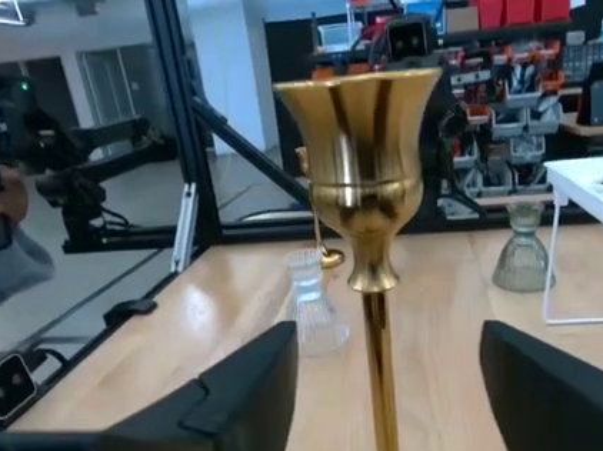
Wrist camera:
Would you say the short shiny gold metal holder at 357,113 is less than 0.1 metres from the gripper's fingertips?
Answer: yes
